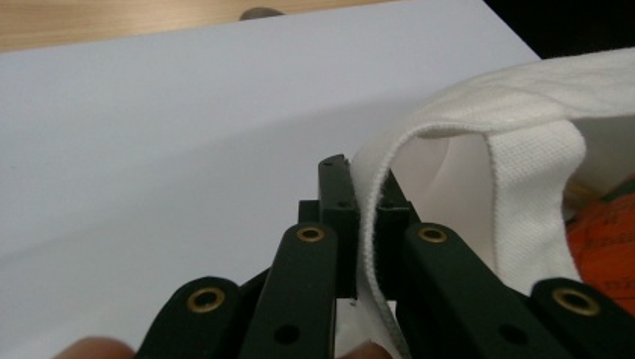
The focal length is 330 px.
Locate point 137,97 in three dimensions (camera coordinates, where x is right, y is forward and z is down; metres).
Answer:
(-0.109, 0.197, -0.049)

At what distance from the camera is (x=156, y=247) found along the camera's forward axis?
0.161 meters

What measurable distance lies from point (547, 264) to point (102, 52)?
260mm

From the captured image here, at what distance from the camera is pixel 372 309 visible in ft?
0.286

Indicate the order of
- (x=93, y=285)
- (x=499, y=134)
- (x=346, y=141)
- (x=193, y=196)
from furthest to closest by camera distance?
(x=346, y=141)
(x=193, y=196)
(x=93, y=285)
(x=499, y=134)

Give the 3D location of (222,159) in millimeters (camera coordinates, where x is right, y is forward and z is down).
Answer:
(-55, 191, -11)

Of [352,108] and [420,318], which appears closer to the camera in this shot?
[420,318]

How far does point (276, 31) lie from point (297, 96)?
6.5 centimetres

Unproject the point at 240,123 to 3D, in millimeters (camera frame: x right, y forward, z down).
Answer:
(-48, 205, -35)

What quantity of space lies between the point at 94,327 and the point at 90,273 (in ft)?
0.079

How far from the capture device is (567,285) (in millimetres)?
60

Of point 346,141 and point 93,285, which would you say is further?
point 346,141

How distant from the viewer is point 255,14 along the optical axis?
0.283 m

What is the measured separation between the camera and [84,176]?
0.554ft

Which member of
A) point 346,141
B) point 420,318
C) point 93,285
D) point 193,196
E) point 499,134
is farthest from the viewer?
point 346,141

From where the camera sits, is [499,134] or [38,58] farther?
[38,58]

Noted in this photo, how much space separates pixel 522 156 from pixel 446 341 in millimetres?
65

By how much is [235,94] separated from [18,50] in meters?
0.138

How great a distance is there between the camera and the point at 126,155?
17.9 centimetres

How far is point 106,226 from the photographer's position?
0.525 ft

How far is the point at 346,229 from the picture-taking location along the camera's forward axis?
0.086m

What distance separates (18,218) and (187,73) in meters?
0.120

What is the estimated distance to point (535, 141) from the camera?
0.097 m
